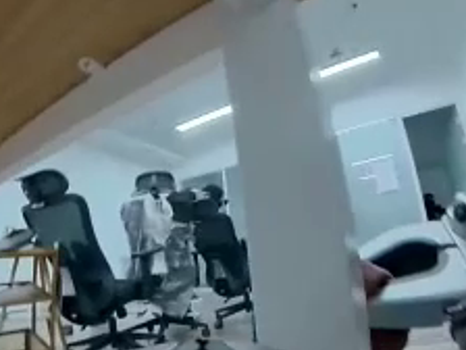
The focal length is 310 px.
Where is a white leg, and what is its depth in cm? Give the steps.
Position in the image: (300, 257)
Endpoints: (244, 193), (343, 181)
Apparent size = sqrt((343 - 244)**2 + (193 - 181)**2) = 100 px
Actual size ~ 5.3 cm
Distance from the camera = focal length * actual size / apparent size = 310 * 5.3 / 100 = 16.4 cm
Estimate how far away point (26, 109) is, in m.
0.350
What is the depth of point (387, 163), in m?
4.398
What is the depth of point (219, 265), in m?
2.467
